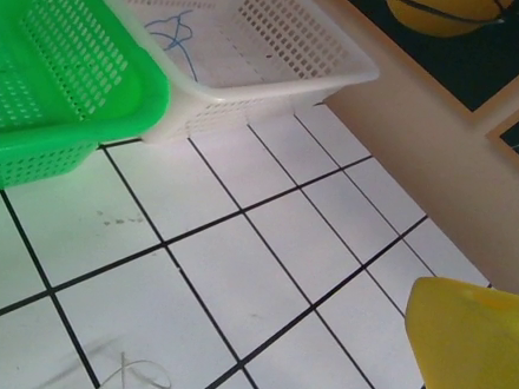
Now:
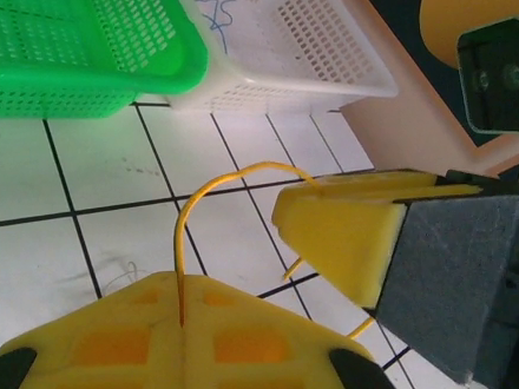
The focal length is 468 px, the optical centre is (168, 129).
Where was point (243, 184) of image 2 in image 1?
[237, 207]
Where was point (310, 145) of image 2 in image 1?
[301, 147]
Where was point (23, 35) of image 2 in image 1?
out of view
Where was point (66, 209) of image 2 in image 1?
[42, 288]
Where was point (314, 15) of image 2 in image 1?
[276, 10]
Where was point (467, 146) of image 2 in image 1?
[462, 113]
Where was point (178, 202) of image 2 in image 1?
[169, 246]
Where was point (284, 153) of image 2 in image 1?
[275, 162]
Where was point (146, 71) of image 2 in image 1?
[104, 114]
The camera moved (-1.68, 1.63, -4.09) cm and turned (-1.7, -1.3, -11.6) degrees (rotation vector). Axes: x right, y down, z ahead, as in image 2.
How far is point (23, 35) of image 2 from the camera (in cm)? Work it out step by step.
Match in image 1: out of view, so can't triangulate
Estimated depth ≈ 40.2 cm
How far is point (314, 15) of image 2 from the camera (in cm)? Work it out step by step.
Match in image 1: (276, 10)
Lens distortion: small
Without the rotation = (276, 10) rotated by (1.7, 1.3, 11.6) degrees = (311, 20)
Disparity in y = 20 - 15 = 5 px, too small to triangulate
Estimated depth ≈ 66.7 cm
